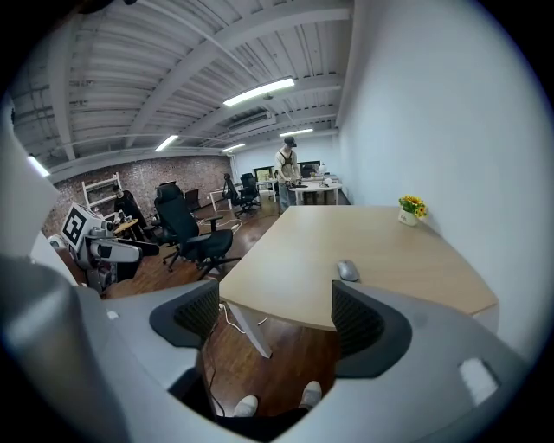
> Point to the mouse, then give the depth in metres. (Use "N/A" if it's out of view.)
[348, 271], 0.4m
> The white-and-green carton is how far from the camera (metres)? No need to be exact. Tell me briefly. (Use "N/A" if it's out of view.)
N/A
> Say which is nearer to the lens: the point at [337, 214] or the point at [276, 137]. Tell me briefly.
The point at [337, 214] is the nearer one.
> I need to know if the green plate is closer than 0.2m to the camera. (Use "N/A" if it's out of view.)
N/A
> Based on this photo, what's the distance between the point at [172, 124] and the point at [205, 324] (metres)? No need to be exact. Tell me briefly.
Roughly 5.1m.
